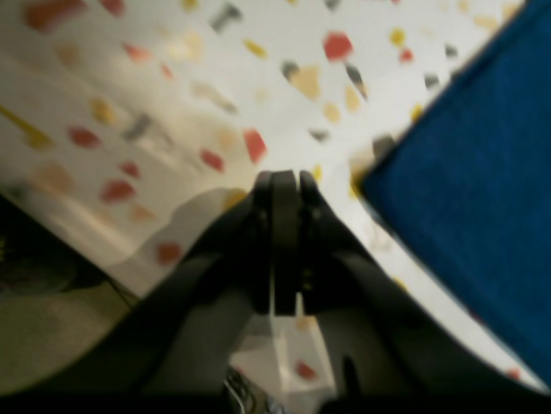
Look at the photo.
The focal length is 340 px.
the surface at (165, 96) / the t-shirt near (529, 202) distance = 0.17 meters.
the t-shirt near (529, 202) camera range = 0.16 meters.
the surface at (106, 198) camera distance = 0.12 meters.
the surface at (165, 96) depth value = 0.14 meters.
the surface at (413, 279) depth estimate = 0.14 meters.
